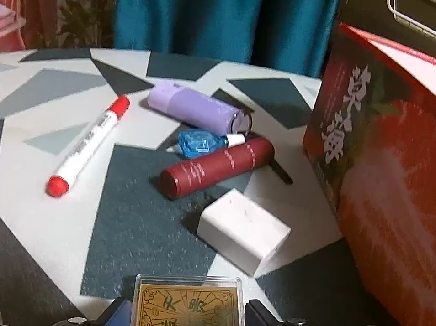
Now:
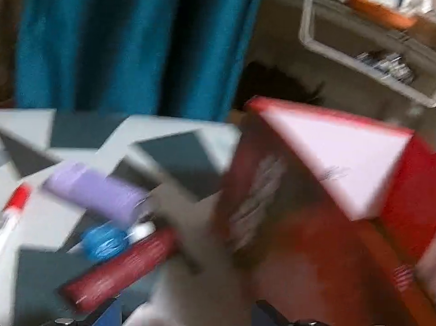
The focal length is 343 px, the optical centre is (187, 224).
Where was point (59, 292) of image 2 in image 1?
[153, 181]
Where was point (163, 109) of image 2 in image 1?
[256, 60]
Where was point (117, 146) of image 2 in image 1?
[213, 80]
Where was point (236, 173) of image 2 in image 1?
[327, 89]
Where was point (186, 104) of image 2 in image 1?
[278, 55]
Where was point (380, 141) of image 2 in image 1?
out of view
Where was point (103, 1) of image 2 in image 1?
out of view
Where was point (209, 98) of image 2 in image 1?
[300, 53]
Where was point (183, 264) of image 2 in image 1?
[274, 173]
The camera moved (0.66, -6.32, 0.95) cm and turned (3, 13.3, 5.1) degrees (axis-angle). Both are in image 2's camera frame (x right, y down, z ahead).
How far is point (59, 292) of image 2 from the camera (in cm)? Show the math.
In image 1: (153, 181)
Lens distortion: too large to triangulate
Depth by eye ≈ 23.0 cm
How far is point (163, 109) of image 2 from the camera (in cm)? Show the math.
In image 1: (256, 60)
Lens distortion: too large to triangulate
Depth by eye ≈ 52.1 cm
